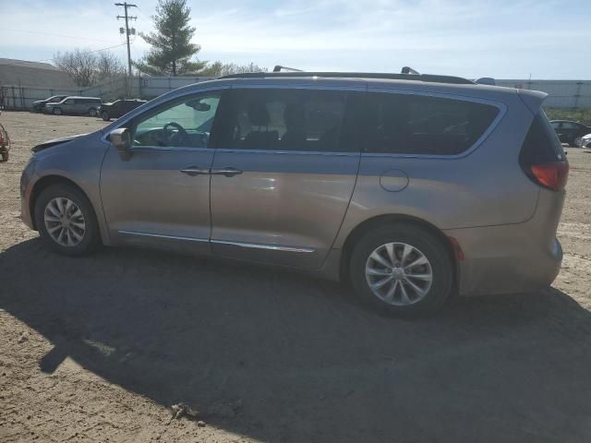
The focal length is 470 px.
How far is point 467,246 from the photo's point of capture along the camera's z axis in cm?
358

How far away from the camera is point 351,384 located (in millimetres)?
2945

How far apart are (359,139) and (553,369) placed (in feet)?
7.12

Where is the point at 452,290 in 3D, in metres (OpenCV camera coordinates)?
(1.38, 0.61, 4.19)

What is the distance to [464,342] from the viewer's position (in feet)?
11.5

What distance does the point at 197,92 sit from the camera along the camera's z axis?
4.45 metres

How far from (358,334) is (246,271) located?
1561 millimetres

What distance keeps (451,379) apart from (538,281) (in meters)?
1.21

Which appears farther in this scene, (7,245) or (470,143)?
(7,245)

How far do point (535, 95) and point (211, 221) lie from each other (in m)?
2.87

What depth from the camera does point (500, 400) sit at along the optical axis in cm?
283

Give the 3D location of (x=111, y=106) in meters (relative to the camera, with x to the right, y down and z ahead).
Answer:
(-14.62, -9.12, 37.62)

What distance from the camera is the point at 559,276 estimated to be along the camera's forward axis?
4.91m

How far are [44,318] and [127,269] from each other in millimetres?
1101

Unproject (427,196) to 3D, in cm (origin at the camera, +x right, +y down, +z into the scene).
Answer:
(100, -19, 360)

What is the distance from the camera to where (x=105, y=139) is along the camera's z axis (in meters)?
4.77

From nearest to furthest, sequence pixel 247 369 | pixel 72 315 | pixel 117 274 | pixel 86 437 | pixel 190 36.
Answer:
pixel 86 437 → pixel 247 369 → pixel 72 315 → pixel 117 274 → pixel 190 36

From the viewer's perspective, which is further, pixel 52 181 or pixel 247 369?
pixel 52 181

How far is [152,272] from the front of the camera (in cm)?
465

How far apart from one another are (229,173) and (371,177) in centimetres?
124

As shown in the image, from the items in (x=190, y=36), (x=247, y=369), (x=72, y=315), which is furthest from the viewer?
(x=190, y=36)

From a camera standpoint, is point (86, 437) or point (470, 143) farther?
point (470, 143)

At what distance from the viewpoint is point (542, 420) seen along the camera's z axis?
8.68ft
